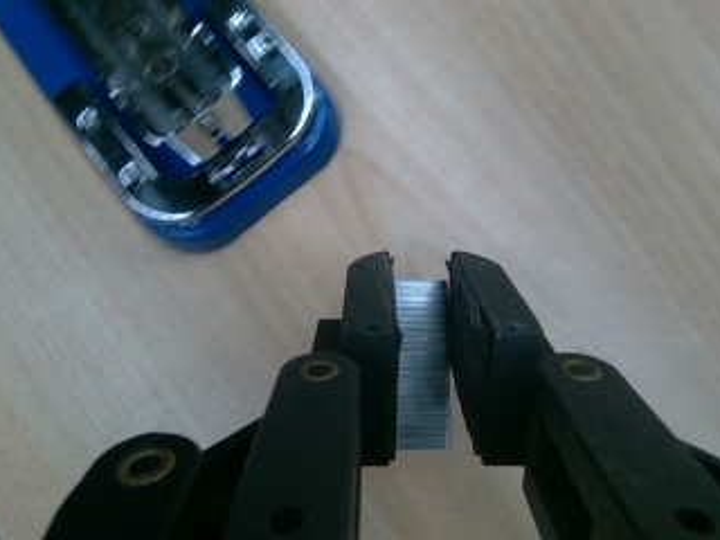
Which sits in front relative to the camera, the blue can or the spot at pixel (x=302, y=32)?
not in view
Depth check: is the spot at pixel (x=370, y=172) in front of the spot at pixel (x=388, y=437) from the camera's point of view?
no
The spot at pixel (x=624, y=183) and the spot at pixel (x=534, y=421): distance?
83 mm
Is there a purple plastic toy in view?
no
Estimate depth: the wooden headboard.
can't see any wooden headboard
